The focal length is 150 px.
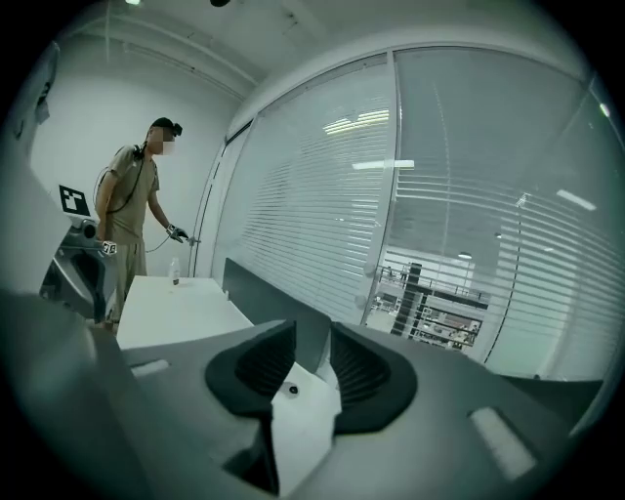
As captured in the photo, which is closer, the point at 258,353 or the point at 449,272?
the point at 258,353

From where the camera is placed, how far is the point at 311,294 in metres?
0.518

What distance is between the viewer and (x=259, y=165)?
865 millimetres

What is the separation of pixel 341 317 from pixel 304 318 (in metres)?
0.128

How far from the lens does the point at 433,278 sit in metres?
0.305

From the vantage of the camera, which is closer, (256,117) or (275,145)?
(275,145)

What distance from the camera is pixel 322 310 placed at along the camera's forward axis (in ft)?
1.577

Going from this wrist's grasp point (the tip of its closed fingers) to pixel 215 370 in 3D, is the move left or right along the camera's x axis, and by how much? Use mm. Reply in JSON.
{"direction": "left", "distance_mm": 32}

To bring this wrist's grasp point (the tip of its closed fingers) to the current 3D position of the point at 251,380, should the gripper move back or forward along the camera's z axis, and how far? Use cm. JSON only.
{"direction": "back", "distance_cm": 4.8}

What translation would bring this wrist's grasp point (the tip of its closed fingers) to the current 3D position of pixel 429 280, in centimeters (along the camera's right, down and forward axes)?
(29.8, 2.7, 20.4)

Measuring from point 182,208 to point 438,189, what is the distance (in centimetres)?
243.4

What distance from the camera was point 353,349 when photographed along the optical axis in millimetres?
76

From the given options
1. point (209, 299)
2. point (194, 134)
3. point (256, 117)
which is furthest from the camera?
point (194, 134)

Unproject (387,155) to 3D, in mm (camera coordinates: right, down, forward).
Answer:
(236, -299, 396)

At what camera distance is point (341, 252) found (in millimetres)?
472

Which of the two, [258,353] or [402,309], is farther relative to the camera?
[402,309]

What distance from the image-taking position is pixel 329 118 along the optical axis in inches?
22.63

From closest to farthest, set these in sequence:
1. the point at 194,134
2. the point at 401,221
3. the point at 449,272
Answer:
the point at 449,272 → the point at 401,221 → the point at 194,134

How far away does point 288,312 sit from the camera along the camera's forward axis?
1.701ft

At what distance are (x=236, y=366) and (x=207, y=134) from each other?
2786 millimetres

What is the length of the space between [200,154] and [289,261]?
7.429 ft

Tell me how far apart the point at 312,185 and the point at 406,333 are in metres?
0.601

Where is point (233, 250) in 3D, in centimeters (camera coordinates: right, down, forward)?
(-51.7, 0.9, 88.8)

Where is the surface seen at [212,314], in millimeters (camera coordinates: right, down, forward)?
(-510, 333, 622)

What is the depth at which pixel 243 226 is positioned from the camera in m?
0.852

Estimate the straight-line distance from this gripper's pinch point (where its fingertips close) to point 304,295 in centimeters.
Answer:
44.4

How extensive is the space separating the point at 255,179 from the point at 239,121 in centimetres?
153.3
